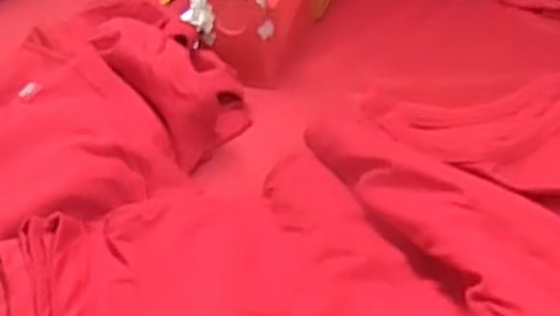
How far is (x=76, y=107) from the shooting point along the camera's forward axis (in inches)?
27.17

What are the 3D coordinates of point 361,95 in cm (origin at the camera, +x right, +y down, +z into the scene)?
(6.3, -4.9, 67.3)

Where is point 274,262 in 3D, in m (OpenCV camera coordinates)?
(-0.004, 0.070, 0.577)

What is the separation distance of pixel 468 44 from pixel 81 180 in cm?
39.3

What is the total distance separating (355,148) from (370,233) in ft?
0.204

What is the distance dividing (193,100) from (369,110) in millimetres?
139

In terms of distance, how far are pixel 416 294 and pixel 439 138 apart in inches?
5.10

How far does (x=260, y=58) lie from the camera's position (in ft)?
2.506

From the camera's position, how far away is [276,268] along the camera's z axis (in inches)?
22.58

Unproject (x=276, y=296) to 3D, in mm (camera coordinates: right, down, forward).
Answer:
(-2, 90, 556)

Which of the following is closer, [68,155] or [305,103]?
[68,155]

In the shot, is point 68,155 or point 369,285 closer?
point 369,285

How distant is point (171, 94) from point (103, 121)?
0.059 meters

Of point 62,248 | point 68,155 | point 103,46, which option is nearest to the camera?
point 62,248

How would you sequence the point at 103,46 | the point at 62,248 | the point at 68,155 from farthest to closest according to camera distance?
the point at 103,46, the point at 68,155, the point at 62,248

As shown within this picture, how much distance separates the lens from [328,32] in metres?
0.834

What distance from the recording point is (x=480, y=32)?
2.713 ft

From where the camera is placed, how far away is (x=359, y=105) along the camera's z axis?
660 millimetres

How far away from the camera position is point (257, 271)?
57.2 cm

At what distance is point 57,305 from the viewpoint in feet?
1.715

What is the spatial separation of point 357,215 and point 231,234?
0.292 ft

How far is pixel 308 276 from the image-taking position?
0.569 metres
